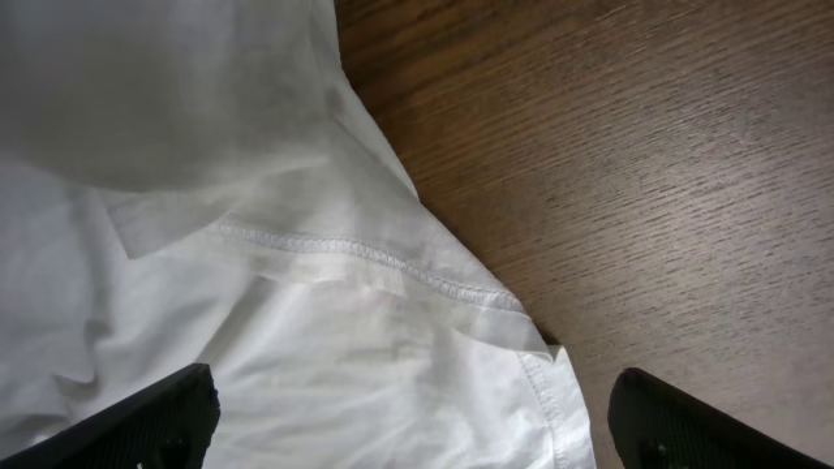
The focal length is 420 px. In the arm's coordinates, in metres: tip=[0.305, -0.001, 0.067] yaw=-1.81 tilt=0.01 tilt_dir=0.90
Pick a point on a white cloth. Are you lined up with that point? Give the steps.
White cloth: pixel (270, 267)
Going straight down, the gripper lands at: (416, 242)
Gap right in the image ≈ -0.060 m
Gap up in the image ≈ -0.013 m
Image right, in the arm's axes = (cos(yaw), sin(yaw)) = (cos(-1.81), sin(-1.81)) = (-0.237, -0.972)
Image up, in the arm's axes = (-sin(yaw), cos(yaw)) = (0.972, -0.237)
Move = gap right * image right + gap up * image up = -0.060 * (-0.237, -0.972) + (-0.013) * (0.972, -0.237) = (0.002, 0.061) m
Target = tip + move = (0.305, -0.001) + (0.002, 0.061) = (0.307, 0.060) m
Distance to move = sqrt(0.002^2 + 0.061^2) = 0.061 m
Lined up (within 0.02 m)? 0.061 >= 0.02, so no
